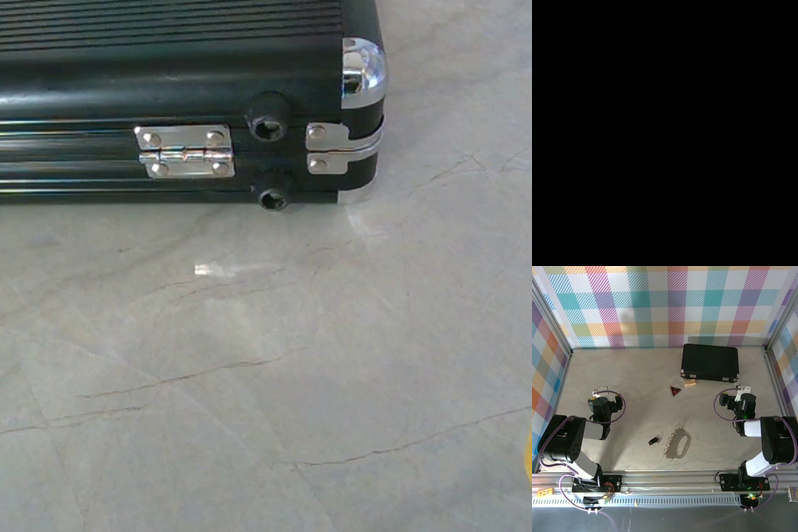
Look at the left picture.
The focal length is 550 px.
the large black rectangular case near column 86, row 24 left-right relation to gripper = left
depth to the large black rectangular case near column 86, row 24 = 186 mm
